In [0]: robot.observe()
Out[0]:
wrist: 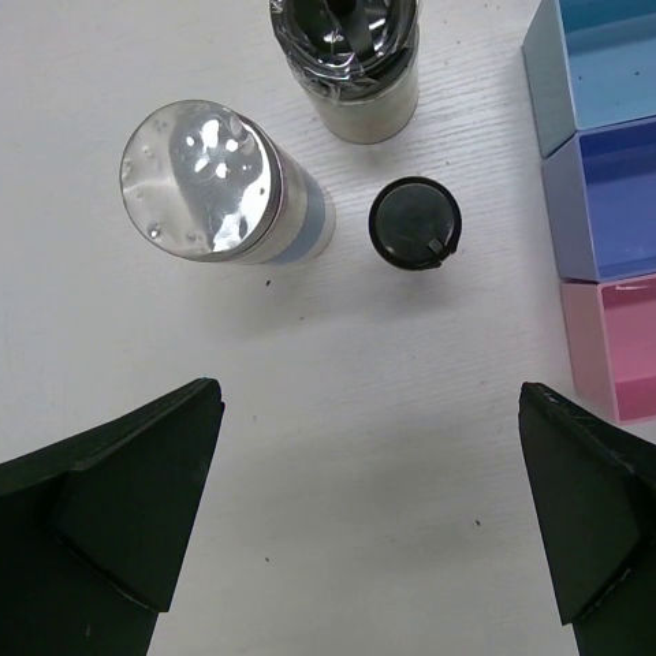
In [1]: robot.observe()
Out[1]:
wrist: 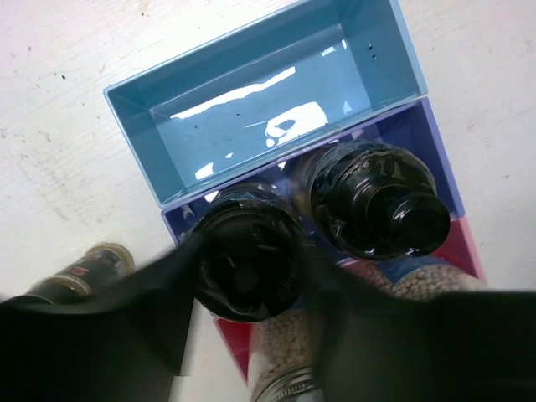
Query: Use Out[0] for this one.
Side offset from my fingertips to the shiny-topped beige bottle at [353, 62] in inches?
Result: Left: 0.4 inches.
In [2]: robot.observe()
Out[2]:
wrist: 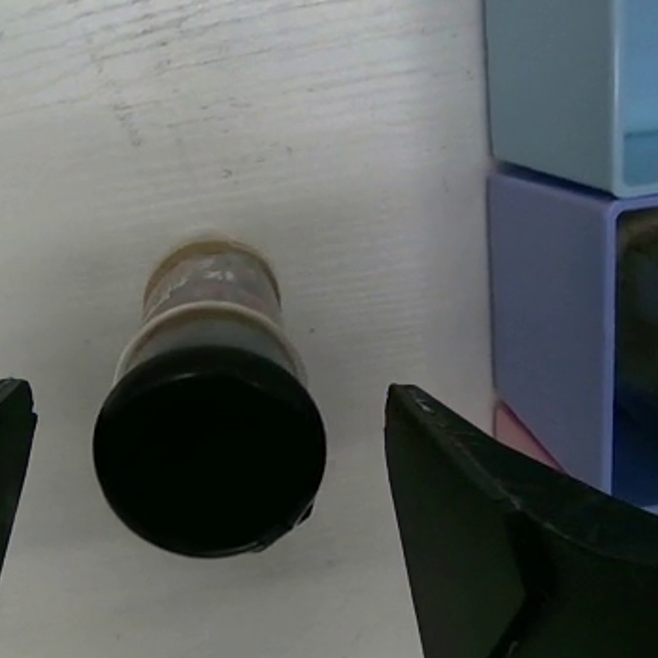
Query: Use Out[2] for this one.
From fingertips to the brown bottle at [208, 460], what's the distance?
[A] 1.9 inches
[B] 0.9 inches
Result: B
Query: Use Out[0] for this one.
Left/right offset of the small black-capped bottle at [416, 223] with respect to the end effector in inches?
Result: Right: 0.7 inches.
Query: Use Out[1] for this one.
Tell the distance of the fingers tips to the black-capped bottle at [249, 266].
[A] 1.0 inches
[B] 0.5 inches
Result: B
